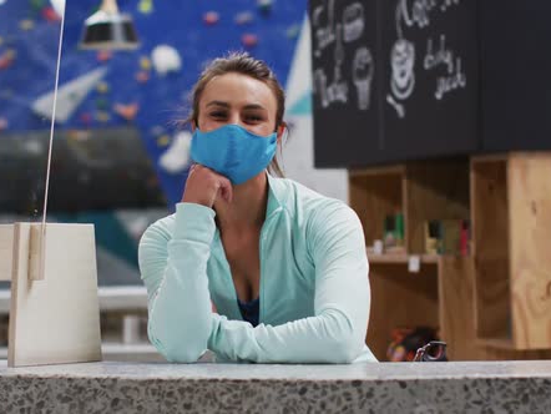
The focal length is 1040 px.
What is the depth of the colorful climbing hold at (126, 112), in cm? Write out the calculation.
Endpoints: (113, 108), (139, 108)
Physical span ≈ 20.5 cm
Apparent span = 139 - 113 = 26 px
Depth = focal length · physical span / apparent span = 1040 · 20.5 / 26 = 820.0 cm
